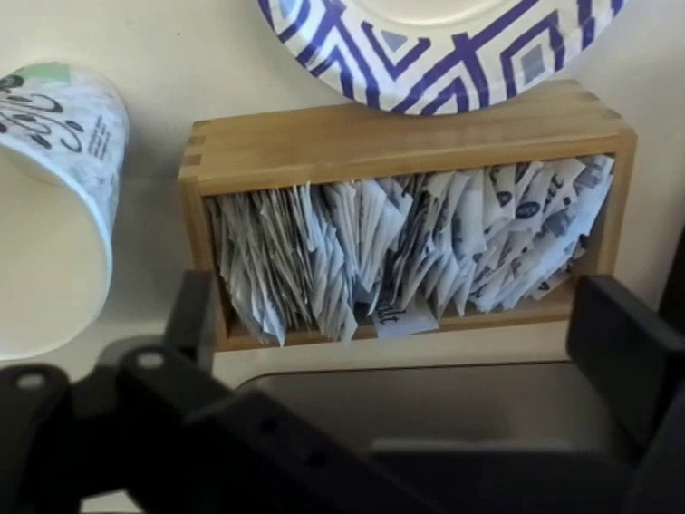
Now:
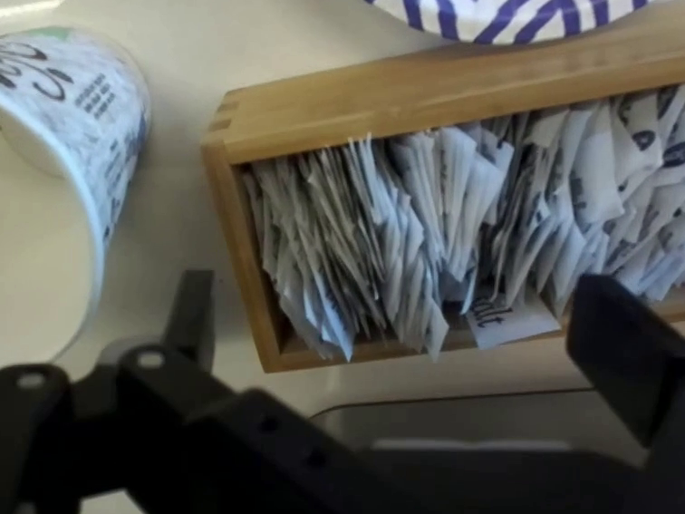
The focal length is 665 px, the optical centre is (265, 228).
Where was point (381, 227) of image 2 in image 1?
[313, 252]
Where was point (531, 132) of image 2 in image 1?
[427, 183]
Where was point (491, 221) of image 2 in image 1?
[394, 248]
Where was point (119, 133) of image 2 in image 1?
[114, 167]
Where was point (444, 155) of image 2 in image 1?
[362, 199]
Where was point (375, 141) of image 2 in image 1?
[312, 186]
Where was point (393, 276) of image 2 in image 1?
[319, 287]
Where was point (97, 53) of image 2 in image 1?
[93, 94]
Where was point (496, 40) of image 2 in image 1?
[408, 111]
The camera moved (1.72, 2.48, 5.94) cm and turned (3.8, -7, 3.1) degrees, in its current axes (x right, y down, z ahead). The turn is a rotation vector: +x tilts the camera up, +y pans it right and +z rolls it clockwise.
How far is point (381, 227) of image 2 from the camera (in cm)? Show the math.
Match in image 1: (313, 252)
Lens distortion: small
Corrected for the turn = (313, 252) rotated by (-3.8, 7, -3.1) degrees = (399, 292)
Disparity in y = 292 - 227 = 65 px
Pixels from centre = 292 - 228 = 64 px
Depth = (focal length * move down - pixels from centre * move ahead) / disparity = (665 * 2.48 - 64 * 5.94) / 65 = (1649.2 - 380.16) / 65 = 1269.04 / 65 = 19.5 cm
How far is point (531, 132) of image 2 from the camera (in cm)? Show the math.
Match in image 1: (427, 183)
Lens distortion: small
Corrected for the turn = (427, 183) rotated by (-3.8, 7, -3.1) degrees = (514, 215)
Disparity in y = 215 - 132 = 83 px
Pixels from centre = 215 - 228 = -13 px
Depth = (focal length * move down - pixels from centre * move ahead) / disparity = (665 * 2.48 - (-13) * 5.94) / 83 = (1649.2 - (-77.22)) / 83 = 1726.42 / 83 = 20.8 cm
